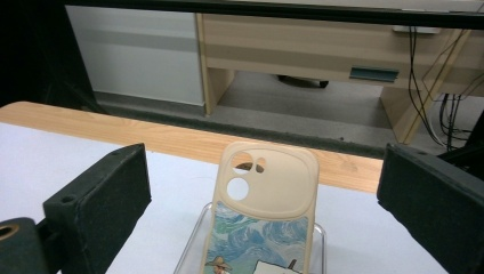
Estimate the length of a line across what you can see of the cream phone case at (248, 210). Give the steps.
Real size ~ 7.9 cm
Edge pixels: (212, 206), (313, 218)
Apparent size = sqrt((313 - 212)**2 + (218 - 206)**2) = 102 px
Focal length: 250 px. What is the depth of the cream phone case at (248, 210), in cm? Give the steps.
Depth = focal length * real size / apparent size = 250 * 7.9 / 102 = 19.4 cm
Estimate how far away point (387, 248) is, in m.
0.254
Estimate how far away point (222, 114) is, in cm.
166.3
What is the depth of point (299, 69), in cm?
131.5
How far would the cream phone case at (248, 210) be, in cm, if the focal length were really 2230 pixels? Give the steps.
Depth = focal length * real size / apparent size = 2230 * 7.9 / 102 = 172.7 cm
